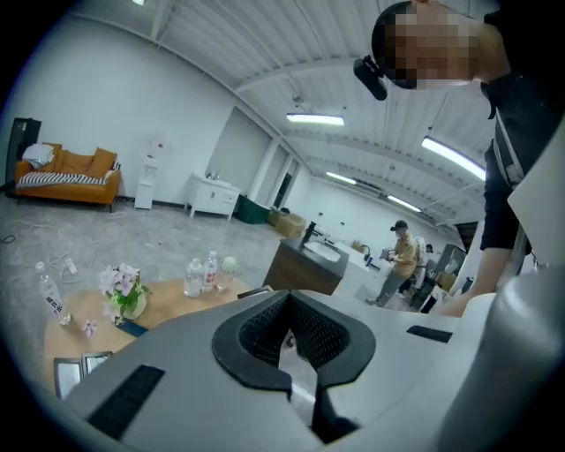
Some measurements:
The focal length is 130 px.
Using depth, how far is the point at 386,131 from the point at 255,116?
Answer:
A straight line from the point at 386,131 to the point at 255,116 would be 3.0m long.
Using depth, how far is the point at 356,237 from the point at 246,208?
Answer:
A straight line from the point at 356,237 to the point at 246,208 would be 4.3m long.
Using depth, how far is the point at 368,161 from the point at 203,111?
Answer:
A straight line from the point at 368,161 to the point at 203,111 would be 4.1m long.
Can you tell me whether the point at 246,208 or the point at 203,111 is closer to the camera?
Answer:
In the comparison between the point at 246,208 and the point at 203,111, the closer to the camera is the point at 203,111.
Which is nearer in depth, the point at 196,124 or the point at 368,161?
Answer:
In the depth comparison of the point at 196,124 and the point at 368,161, the closer one is the point at 196,124.
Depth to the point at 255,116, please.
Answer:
From where the picture was taken, the point at 255,116 is about 2.8m away.
